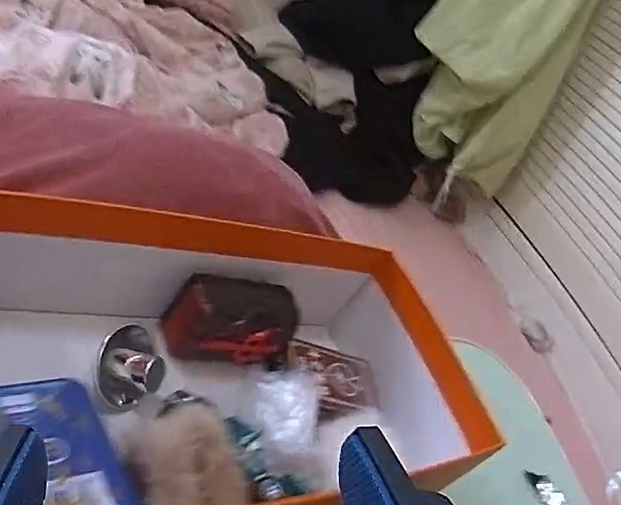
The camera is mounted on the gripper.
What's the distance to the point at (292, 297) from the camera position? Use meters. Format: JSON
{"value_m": 0.290}
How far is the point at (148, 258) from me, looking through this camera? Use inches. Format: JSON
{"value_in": 9.8}
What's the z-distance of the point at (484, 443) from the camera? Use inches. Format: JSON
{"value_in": 10.8}
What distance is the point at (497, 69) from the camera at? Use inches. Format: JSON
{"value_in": 40.6}
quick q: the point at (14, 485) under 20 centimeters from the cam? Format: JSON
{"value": true}
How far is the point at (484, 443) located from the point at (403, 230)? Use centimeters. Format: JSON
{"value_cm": 82.7}
